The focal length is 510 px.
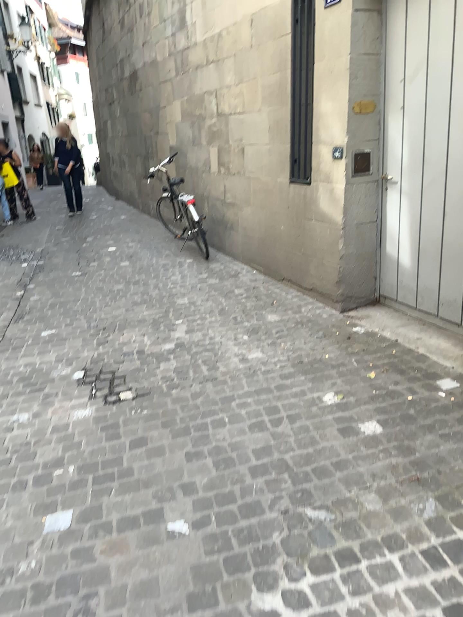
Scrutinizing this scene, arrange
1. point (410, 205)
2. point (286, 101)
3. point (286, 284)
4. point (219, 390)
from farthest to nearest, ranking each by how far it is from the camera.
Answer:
point (286, 284), point (286, 101), point (410, 205), point (219, 390)

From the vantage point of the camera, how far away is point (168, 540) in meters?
1.96

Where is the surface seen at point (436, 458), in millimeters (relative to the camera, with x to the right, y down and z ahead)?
(907, 688, 2256)

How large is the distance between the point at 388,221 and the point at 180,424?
2234 millimetres

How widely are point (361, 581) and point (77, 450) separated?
1502mm

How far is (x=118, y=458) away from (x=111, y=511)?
1.19 ft

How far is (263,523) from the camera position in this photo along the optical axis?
6.52 ft

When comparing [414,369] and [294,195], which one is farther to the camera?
[294,195]

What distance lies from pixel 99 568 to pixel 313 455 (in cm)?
103

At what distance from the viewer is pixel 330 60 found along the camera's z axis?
3.69m

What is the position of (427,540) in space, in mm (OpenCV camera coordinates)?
(704, 854, 1837)

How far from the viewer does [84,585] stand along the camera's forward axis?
5.82 feet

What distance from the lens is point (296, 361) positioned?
130 inches

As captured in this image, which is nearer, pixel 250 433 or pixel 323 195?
pixel 250 433

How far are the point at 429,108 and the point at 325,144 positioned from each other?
846 millimetres

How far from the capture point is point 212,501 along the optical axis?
6.98 ft

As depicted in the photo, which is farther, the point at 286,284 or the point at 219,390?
the point at 286,284

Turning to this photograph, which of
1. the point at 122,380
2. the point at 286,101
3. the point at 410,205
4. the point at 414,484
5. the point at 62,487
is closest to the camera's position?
the point at 414,484

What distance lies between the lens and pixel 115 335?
401 cm

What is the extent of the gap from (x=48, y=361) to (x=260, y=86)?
300 cm

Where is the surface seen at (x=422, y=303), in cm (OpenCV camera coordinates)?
(137, 1, 365)

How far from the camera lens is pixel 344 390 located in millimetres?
2883

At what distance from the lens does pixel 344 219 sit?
3.82m
